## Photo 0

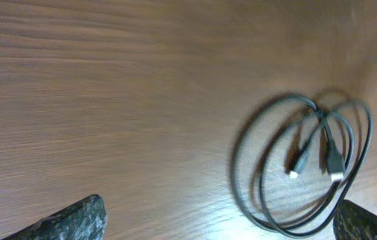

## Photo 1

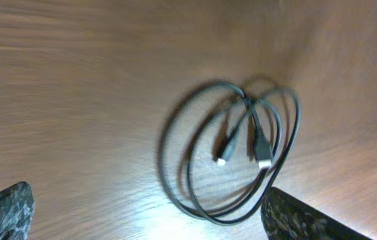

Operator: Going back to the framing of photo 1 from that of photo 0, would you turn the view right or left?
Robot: right
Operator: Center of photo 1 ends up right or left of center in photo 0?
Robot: right
